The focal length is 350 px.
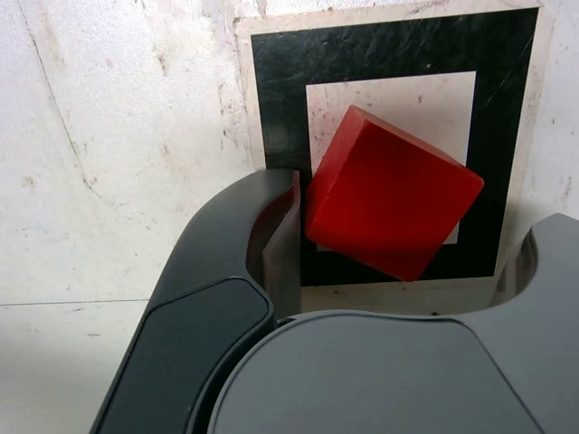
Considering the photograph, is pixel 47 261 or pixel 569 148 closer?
pixel 569 148

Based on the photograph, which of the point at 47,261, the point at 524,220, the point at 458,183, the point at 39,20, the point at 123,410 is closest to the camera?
the point at 123,410

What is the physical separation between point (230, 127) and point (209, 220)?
0.182 feet

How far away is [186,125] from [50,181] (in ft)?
0.220

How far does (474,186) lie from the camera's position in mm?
102

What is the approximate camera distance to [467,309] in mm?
167

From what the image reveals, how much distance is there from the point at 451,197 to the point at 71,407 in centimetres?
23.9

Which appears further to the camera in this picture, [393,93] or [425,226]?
[393,93]

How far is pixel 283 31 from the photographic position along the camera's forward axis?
122mm

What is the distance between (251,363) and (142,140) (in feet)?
0.368

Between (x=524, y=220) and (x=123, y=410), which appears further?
(x=524, y=220)

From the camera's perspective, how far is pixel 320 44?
123mm

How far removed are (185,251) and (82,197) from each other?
9.5 centimetres

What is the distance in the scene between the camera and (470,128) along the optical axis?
0.133m

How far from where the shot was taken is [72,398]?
8.13 inches

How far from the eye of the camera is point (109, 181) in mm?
149

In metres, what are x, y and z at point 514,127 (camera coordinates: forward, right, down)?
(0.131, 0.085, -0.034)

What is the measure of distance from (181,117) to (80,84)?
40mm

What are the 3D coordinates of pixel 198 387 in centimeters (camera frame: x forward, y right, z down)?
(5.8, -1.4, 2.8)

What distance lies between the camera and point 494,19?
0.117 m

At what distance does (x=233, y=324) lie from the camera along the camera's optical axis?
0.067m

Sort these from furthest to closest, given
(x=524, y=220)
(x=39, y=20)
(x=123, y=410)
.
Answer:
(x=524, y=220)
(x=39, y=20)
(x=123, y=410)

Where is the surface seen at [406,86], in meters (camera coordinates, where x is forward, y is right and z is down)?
(0.127, 0.044, -0.048)
